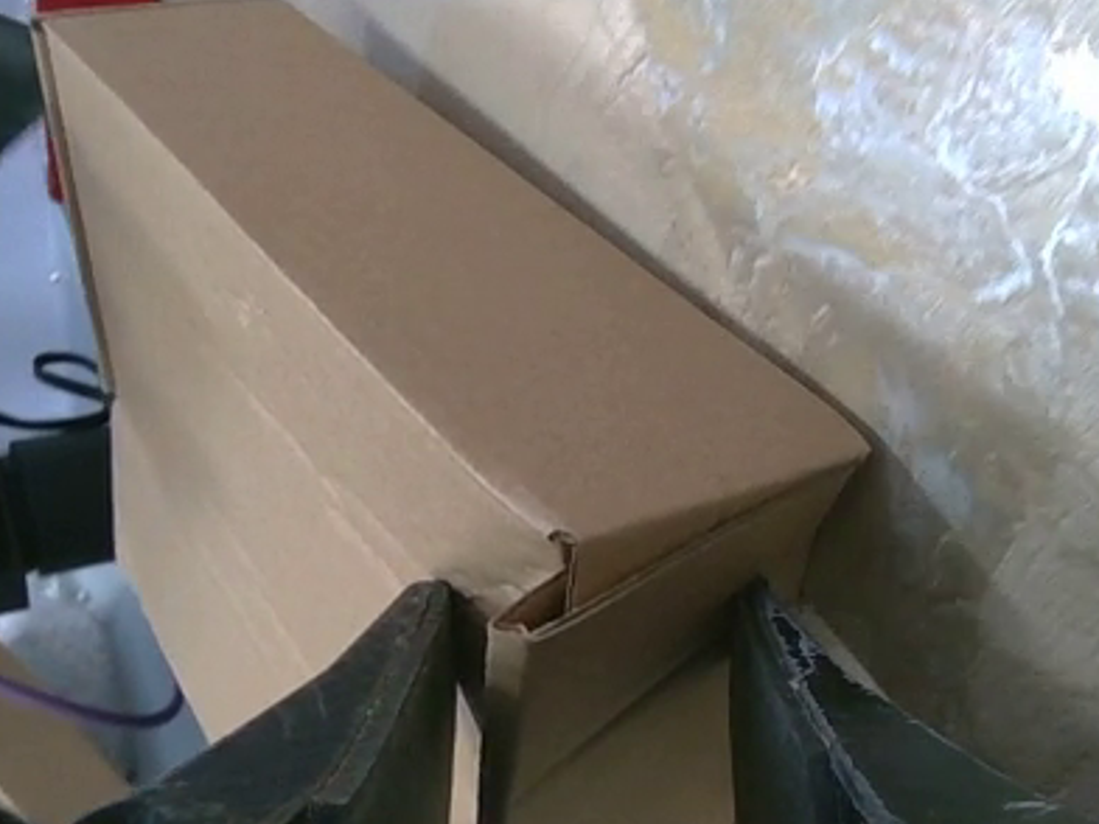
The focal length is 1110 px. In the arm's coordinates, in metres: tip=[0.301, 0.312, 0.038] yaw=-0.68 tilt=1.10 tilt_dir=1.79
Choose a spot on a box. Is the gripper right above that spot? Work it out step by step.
Box: pixel (391, 368)
Spot straight below the gripper: (758, 559)
Offset right in the picture ≈ -0.009 m
Offset up in the picture ≈ 0.033 m
Picture right, in the arm's axes = (cos(yaw), sin(yaw)) = (cos(-0.68), sin(-0.68)) = (0.778, -0.629)
Picture up, in the arm's axes = (-sin(yaw), cos(yaw)) = (0.629, 0.778)
Move = offset right × picture right + offset up × picture up = -0.009 × (0.778, -0.629) + 0.033 × (0.629, 0.778) = (0.014, 0.031) m
Goal = tip + move = (0.301, 0.312) + (0.014, 0.031) = (0.315, 0.343) m
Length of the move = √(0.014² + 0.031²) = 0.034 m
Lined up (within 0.02 m)? 0.034 ≥ 0.02, so no
